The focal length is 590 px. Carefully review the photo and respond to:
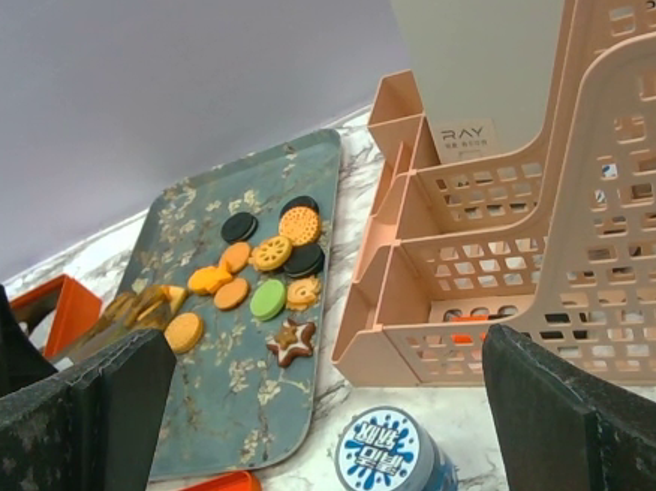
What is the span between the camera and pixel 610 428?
0.256 ft

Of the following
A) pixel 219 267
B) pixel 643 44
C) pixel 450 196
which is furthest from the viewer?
pixel 219 267

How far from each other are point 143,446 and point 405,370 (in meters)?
0.350

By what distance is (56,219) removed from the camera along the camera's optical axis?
2.945 ft

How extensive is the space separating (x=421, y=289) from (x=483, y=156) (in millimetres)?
133

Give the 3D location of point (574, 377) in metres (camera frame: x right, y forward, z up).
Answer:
(0.043, 0.101, -0.023)

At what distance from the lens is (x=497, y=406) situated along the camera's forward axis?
0.133 metres

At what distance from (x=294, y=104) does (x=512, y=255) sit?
0.437 metres

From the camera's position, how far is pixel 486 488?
0.401 metres

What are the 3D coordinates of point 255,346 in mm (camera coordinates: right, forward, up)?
(-73, 589, -102)

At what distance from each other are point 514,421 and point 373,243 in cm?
44.3

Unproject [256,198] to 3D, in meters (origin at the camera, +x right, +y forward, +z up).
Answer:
(-0.091, 0.759, 0.060)

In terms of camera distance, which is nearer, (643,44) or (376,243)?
(643,44)

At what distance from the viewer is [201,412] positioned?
0.567 m

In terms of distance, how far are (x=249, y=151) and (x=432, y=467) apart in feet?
1.857

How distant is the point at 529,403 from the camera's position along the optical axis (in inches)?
4.28

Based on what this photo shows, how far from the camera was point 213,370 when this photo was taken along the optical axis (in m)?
0.595

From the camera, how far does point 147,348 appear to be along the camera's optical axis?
134mm

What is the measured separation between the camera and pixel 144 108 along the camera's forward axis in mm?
779

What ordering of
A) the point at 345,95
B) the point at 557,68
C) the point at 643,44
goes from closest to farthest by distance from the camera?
the point at 643,44
the point at 557,68
the point at 345,95

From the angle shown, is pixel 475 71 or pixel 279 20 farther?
pixel 279 20

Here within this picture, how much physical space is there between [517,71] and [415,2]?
9.7 centimetres
